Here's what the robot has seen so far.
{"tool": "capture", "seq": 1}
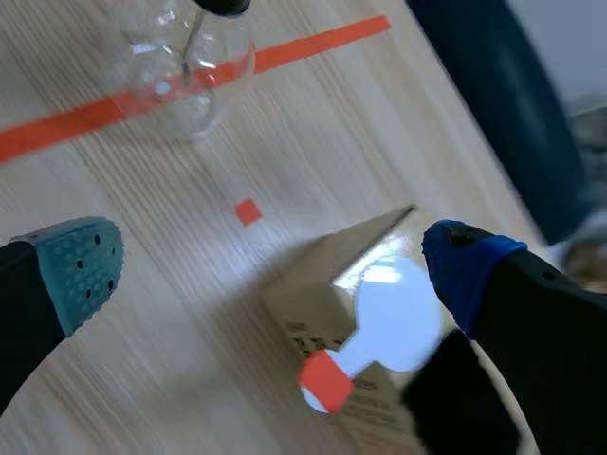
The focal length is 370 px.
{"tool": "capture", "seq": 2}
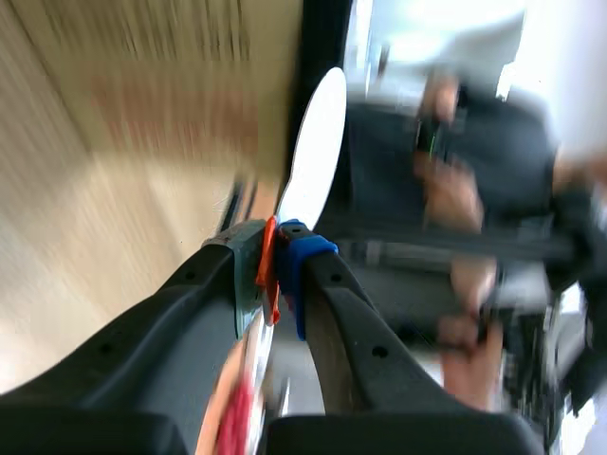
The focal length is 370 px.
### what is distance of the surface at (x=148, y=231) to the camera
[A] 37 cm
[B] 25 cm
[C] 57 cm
B

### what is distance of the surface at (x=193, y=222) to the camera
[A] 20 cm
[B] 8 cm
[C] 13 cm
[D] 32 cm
D

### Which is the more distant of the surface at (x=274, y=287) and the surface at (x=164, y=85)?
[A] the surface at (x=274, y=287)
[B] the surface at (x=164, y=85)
B

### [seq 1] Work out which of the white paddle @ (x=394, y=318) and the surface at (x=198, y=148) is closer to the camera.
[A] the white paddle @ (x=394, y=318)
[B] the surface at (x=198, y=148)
A

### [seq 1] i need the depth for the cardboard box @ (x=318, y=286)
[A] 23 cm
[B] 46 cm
A

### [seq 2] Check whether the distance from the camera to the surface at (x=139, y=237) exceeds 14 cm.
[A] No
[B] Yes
B

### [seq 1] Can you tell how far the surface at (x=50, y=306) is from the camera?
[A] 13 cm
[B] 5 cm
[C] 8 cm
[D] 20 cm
C

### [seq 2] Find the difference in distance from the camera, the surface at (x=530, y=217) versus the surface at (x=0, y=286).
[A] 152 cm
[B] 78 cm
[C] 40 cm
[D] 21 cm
B

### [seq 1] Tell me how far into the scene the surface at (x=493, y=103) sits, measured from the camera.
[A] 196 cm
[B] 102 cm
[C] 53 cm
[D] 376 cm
C

